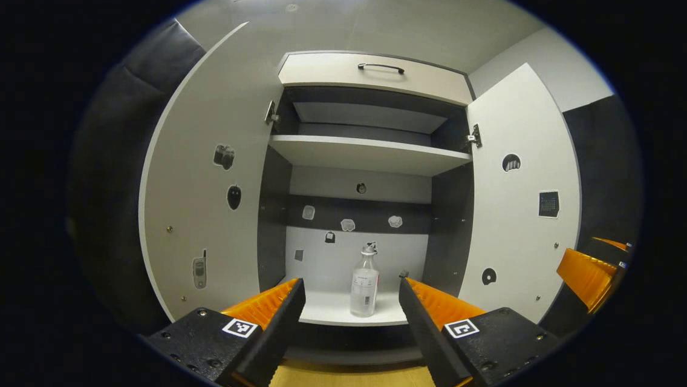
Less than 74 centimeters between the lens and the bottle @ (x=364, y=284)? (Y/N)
Y

